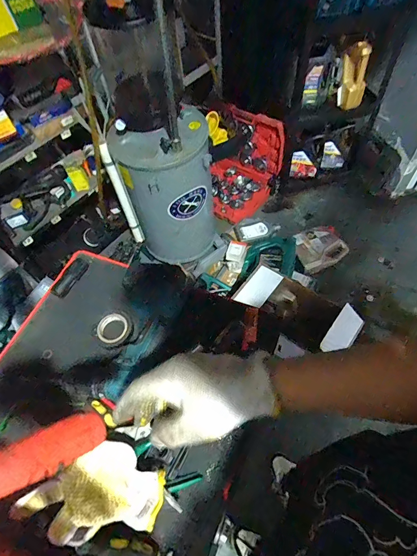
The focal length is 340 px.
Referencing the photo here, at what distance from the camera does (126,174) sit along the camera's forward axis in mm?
1307

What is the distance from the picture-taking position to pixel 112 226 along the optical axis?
6.108 ft

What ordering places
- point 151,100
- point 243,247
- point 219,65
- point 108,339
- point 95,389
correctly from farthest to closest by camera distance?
point 219,65 > point 243,247 > point 151,100 > point 108,339 > point 95,389

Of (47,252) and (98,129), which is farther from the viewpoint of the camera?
(47,252)

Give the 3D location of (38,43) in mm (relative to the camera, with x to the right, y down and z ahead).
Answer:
(-590, -814, 1168)

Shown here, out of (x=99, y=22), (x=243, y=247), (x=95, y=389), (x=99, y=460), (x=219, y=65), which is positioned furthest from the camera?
(x=219, y=65)

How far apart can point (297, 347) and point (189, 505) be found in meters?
0.75

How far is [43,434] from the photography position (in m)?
0.23

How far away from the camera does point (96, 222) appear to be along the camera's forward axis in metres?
1.79

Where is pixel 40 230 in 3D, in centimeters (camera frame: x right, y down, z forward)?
(-80.4, -22.6, 160.8)

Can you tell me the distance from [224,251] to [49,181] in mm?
899

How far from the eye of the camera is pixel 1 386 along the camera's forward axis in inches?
22.87

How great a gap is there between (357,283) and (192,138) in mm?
1064

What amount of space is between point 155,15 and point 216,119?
0.61 m

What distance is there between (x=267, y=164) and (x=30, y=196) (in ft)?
4.30

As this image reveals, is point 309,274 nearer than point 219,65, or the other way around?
point 309,274

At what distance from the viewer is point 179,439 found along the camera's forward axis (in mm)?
350

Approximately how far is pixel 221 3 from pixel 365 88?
32.71 inches

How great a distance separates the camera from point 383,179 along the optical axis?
78.49 inches

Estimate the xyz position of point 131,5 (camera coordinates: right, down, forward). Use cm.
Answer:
(-20.7, -73.9, 91.1)

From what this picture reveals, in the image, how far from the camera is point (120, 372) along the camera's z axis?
519 mm

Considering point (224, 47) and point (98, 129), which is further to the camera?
point (224, 47)

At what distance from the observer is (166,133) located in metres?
1.21
